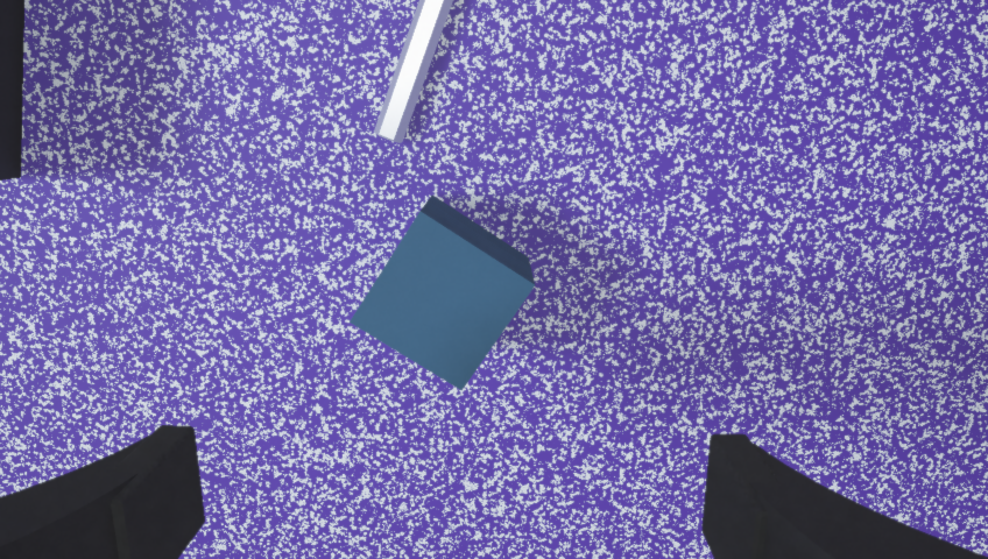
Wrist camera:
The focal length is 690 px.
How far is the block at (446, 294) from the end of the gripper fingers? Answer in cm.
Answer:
5.6 cm in a straight line.
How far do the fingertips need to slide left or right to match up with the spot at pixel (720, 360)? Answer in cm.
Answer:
Something like 7.3 cm right.
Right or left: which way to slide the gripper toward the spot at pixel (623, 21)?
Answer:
I'd say right.
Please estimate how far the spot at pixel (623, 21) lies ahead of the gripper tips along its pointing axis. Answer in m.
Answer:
Approximately 0.087 m.
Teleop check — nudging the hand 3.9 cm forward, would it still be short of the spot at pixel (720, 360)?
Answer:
Yes.
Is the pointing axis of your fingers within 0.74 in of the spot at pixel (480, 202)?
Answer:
No.
